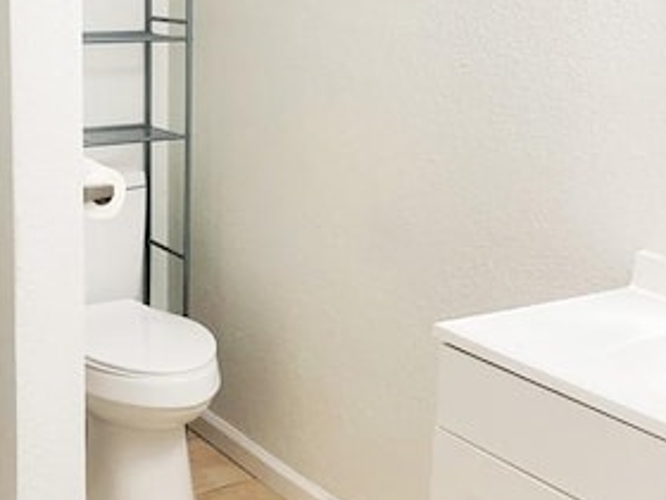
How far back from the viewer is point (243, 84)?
2.78m

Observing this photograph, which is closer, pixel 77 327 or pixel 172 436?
pixel 77 327

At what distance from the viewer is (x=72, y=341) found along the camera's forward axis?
202 centimetres

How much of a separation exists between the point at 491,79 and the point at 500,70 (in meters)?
0.03

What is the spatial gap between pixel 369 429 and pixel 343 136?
626 millimetres

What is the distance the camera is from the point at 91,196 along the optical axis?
6.91 feet

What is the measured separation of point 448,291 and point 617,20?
0.64 meters

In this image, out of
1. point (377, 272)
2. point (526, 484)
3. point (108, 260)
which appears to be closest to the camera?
point (526, 484)

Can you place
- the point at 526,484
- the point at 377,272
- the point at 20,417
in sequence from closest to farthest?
the point at 526,484 → the point at 20,417 → the point at 377,272

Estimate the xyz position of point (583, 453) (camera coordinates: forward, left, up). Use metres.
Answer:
(1.49, -0.31, -0.25)

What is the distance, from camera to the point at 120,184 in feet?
6.98

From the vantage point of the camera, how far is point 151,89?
3.01 metres

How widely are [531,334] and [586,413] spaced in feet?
0.67

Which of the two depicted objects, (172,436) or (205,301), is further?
(205,301)

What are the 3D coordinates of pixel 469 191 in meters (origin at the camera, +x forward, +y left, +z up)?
(2.18, -0.25, 0.11)

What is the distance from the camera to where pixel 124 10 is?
9.67 feet

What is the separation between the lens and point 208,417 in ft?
10.1

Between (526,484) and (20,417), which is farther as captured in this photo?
(20,417)

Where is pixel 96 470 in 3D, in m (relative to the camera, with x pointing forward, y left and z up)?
(2.63, 0.54, -0.50)

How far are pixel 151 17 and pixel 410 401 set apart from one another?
1.25 metres

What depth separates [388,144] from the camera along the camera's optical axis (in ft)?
7.72

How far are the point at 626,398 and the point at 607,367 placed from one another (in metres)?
0.11

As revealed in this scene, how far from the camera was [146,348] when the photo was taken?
2.54 meters
